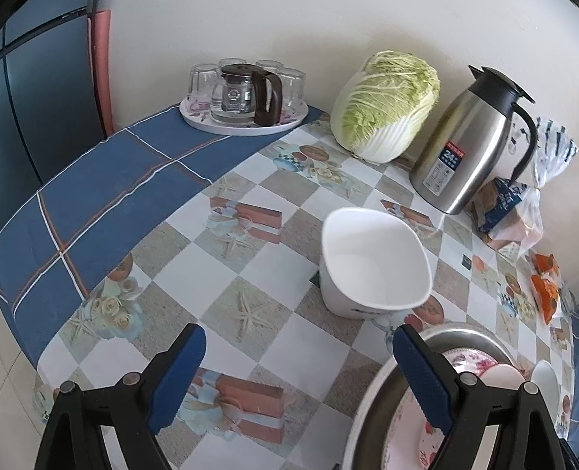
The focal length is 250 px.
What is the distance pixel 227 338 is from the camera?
0.207 meters

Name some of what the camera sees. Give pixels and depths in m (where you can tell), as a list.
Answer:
- basin (364,407): 0.130 m
- glass pot (244,100)
- squarish bowl (375,259): 0.282 m

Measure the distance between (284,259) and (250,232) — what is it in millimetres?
52

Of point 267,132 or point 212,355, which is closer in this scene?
point 212,355

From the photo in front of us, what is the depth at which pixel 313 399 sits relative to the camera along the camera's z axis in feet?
0.600

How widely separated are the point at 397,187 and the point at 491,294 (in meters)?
0.243

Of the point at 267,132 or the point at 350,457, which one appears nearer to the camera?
the point at 350,457

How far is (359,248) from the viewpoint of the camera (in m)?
0.280

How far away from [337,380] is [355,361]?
0.026 metres

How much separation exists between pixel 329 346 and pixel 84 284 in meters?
0.271

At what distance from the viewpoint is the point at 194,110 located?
447 millimetres

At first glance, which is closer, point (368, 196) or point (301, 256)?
point (301, 256)

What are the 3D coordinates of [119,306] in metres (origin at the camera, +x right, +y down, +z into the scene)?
(-0.170, 0.067, 0.202)

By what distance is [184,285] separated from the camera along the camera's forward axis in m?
0.231

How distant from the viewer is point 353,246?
0.277 metres

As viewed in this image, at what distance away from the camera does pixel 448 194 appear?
0.371 metres

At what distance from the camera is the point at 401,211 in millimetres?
364

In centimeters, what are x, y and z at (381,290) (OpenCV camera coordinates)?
(10.3, 6.1, 26.3)
